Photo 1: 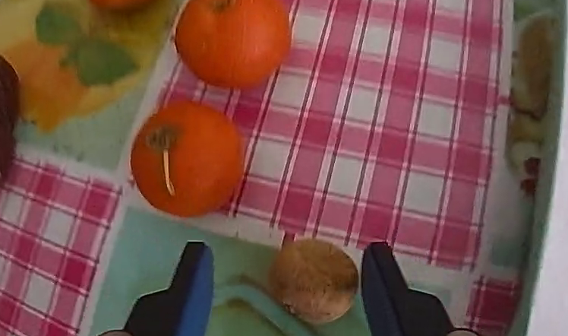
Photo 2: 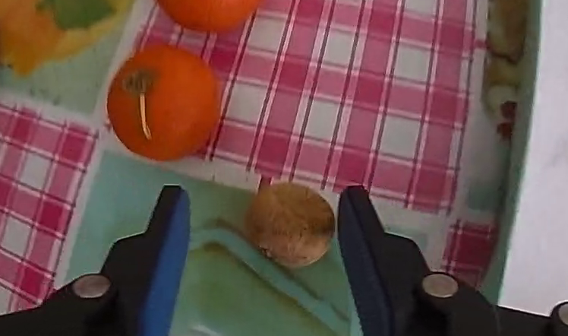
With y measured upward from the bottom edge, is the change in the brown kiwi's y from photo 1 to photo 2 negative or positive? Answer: positive
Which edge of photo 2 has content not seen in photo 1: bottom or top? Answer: bottom
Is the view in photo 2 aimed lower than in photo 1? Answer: yes
